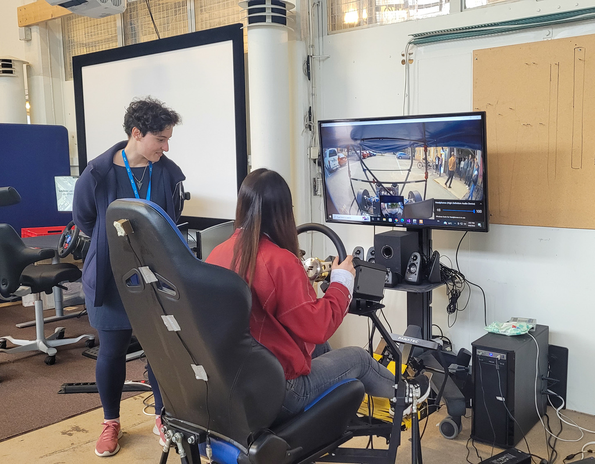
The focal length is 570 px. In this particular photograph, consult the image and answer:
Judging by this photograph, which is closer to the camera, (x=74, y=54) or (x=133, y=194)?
(x=133, y=194)

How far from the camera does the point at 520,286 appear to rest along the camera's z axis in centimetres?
291

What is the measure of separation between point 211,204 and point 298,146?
880 millimetres

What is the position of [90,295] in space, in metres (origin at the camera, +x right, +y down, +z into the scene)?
(-0.86, 0.26, 2.34)

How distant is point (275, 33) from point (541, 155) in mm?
1656

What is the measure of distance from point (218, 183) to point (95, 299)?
1870mm

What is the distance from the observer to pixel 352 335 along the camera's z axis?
11.9 ft

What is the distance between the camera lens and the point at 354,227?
354 cm

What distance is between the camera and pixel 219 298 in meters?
1.35

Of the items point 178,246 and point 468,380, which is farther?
point 468,380

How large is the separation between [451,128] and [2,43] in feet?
16.1

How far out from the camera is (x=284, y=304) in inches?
62.2

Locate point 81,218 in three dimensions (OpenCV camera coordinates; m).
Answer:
(-0.90, -0.06, 2.37)

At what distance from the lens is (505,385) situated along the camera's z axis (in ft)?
8.06

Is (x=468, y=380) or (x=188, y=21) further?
(x=188, y=21)

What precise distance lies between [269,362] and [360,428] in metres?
0.64

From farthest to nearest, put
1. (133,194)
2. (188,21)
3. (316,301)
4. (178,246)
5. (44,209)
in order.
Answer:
(44,209) → (188,21) → (133,194) → (316,301) → (178,246)

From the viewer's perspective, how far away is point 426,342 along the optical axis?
7.35ft

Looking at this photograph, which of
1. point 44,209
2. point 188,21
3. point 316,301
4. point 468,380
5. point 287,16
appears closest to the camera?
point 316,301

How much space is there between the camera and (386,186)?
2943 millimetres

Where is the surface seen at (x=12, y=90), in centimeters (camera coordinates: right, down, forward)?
(-264, -131, 525)

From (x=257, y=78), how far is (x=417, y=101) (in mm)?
967

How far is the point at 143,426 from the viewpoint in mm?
2771
